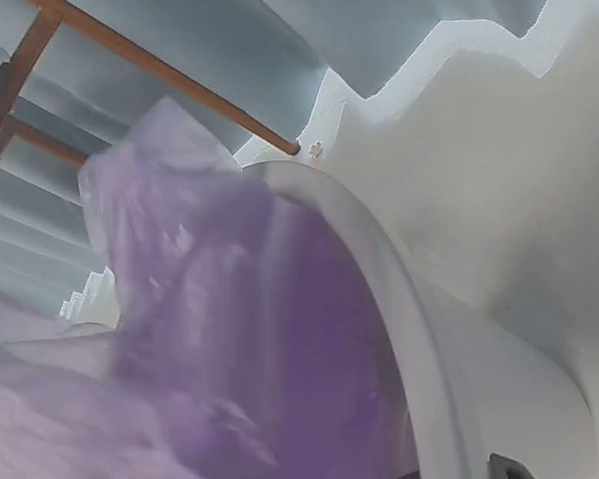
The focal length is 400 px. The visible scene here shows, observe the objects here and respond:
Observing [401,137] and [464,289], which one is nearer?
[464,289]

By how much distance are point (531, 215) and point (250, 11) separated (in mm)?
459

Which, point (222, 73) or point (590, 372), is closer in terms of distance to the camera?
point (590, 372)

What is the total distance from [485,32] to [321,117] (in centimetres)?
28.4

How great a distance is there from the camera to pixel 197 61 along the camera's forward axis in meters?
0.52

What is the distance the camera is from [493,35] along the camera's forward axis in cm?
43.3

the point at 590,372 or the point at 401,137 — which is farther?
the point at 401,137

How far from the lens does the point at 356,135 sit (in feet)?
1.82

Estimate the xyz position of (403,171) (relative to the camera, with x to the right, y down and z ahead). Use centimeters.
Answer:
(11.7, -8.0, 46.0)

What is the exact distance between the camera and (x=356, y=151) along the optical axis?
21.30 inches

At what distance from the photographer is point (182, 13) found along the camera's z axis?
0.49 meters

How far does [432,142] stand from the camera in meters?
0.44

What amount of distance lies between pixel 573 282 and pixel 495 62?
0.955 ft

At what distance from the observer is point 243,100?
564 mm

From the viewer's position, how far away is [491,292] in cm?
32.1

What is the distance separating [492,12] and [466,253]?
0.27m

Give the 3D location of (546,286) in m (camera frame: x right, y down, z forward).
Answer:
(0.198, 0.037, 0.283)

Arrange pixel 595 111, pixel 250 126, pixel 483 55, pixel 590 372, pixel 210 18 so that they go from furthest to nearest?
pixel 250 126 > pixel 210 18 > pixel 483 55 > pixel 595 111 > pixel 590 372

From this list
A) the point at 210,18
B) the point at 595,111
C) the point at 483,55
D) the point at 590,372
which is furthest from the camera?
the point at 210,18

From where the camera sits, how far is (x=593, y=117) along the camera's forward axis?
0.979 ft

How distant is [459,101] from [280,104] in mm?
265

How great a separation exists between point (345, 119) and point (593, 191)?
0.39m

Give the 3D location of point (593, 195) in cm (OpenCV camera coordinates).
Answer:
(24.1, -4.3, 27.4)
